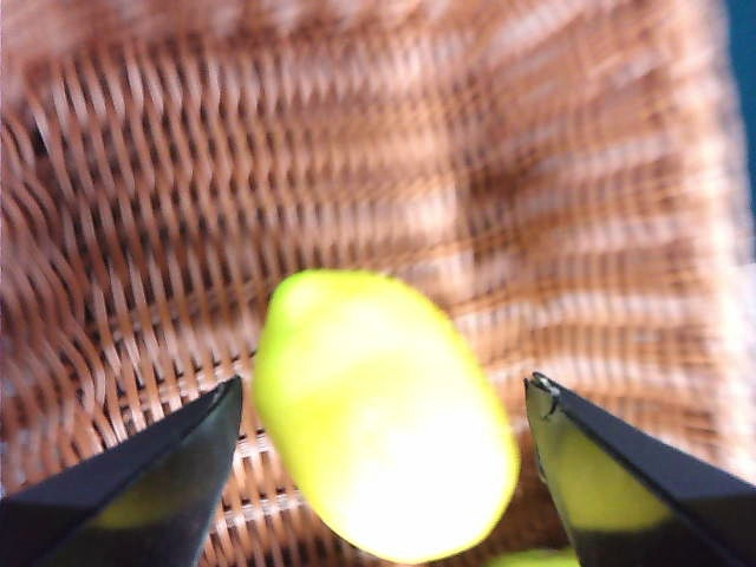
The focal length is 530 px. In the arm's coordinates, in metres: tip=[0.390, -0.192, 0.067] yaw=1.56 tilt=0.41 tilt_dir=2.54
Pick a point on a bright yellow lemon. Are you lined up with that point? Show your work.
Bright yellow lemon: pixel (384, 414)
Where the gripper would land: (386, 392)
Gap right in the image ≈ -0.003 m
Gap up in the image ≈ -0.002 m
Image right, in the arm's axes = (cos(yaw), sin(yaw)) = (cos(1.56), sin(1.56)) = (0.011, 1.000)
Image up, in the arm's axes = (-sin(yaw), cos(yaw)) = (-1.000, 0.011)
Move = gap right × image right + gap up × image up = -0.003 × (0.011, 1.000) + (-0.002) × (-1.000, 0.011) = (0.002, -0.003) m
New position = tip + move = (0.390, -0.192) + (0.002, -0.003) = (0.392, -0.195) m
Length of the move = √(0.002² + (-0.003)²) = 0.004 m
Lined up (within 0.02 m)? 0.004 < 0.02, so yes
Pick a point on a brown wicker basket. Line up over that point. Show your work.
Brown wicker basket: pixel (496, 190)
Where the gripper would land: (386, 392)
Gap right in the image ≈ 0.049 m
Gap up in the image ≈ 0.058 m
Image right, in the arm's axes = (cos(yaw), sin(yaw)) = (cos(1.56), sin(1.56)) = (0.011, 1.000)
Image up, in the arm's axes = (-sin(yaw), cos(yaw)) = (-1.000, 0.011)
Move = gap right × image right + gap up × image up = 0.049 × (0.011, 1.000) + 0.058 × (-1.000, 0.011) = (-0.057, 0.050) m
New position = tip + move = (0.390, -0.192) + (-0.057, 0.050) = (0.333, -0.142) m
Length of the move = √((-0.057)² + 0.050²) = 0.076 m
Already lined up (within 0.02 m)? 0.076 ≥ 0.02, so no
